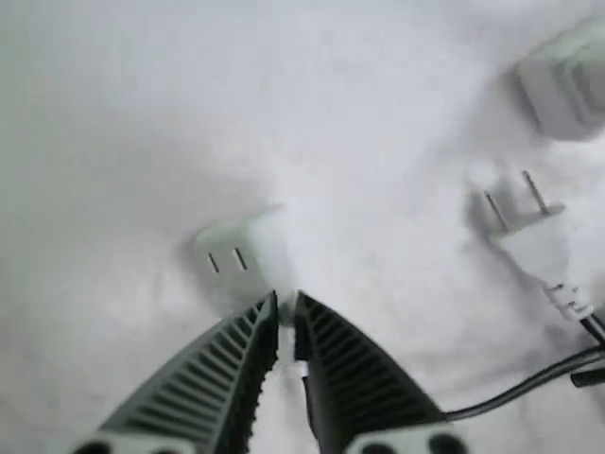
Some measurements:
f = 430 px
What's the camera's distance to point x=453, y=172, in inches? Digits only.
4.4
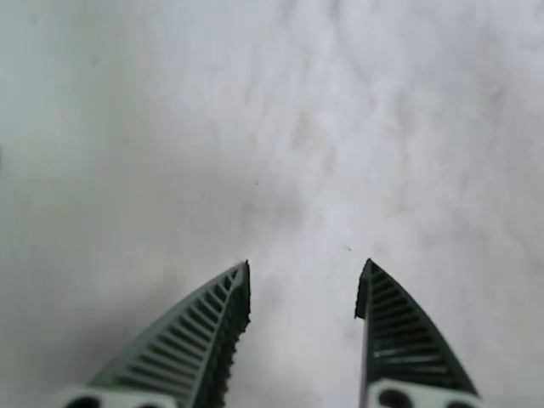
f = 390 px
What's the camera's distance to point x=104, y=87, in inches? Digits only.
5.8
